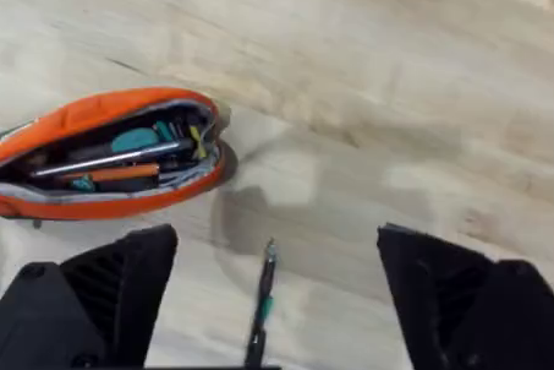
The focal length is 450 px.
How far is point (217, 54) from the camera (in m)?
0.420
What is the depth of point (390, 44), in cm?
42.3
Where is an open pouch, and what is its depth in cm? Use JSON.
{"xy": [93, 154], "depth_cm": 39.3}
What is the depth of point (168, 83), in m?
0.421
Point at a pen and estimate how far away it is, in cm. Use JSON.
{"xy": [262, 302], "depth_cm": 43.8}
